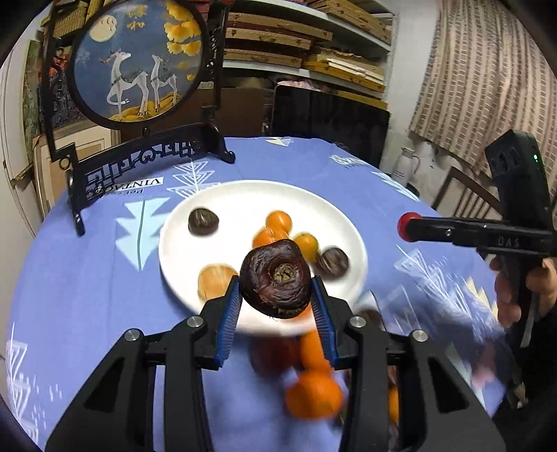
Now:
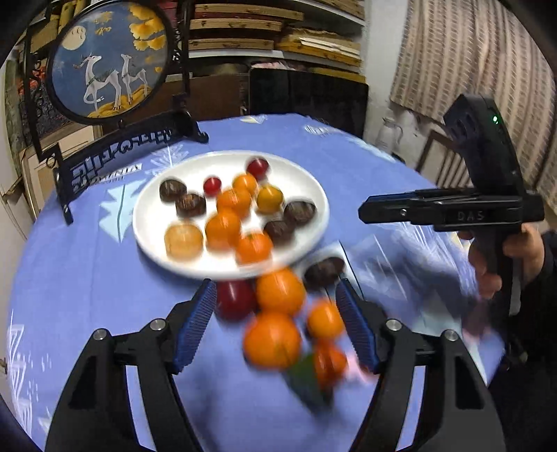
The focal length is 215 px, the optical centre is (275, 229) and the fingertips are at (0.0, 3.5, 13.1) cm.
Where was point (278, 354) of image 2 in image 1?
[322, 410]
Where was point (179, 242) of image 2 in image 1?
[216, 287]
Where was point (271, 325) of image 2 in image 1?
[317, 385]
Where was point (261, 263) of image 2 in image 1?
[303, 321]
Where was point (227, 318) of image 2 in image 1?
[266, 372]
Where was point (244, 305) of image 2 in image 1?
[285, 362]
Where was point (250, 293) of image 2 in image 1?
[293, 352]
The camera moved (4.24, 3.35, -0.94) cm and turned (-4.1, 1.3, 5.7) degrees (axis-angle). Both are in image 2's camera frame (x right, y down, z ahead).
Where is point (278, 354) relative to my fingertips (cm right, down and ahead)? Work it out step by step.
Match in image 1: (322, 410)
Lens distortion: too large to triangulate
Estimated depth ≈ 13.2 cm
Right of the camera ≈ 0.2 cm
Down from the camera ≈ 8.8 cm
From the fingertips = (right, down, depth) − fingertips = (0.2, 8.8, 13.2) − (0.0, 3.5, 13.1) = (0.2, 5.3, 0.1) cm
Between the fingers? no
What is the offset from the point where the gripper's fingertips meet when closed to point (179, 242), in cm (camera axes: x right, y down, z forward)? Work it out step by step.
Match in image 1: (216, 287)
Lens distortion: too large to triangulate
Estimated depth ≈ 20.0 cm
Right of the camera ≈ -9.7 cm
Down from the camera ≈ 1.4 cm
From the fingertips = (right, down, depth) − fingertips = (-9.7, 1.4, 20.0) − (0.0, 3.5, 13.1) = (-9.7, -2.1, 6.9) cm
Between the fingers? no
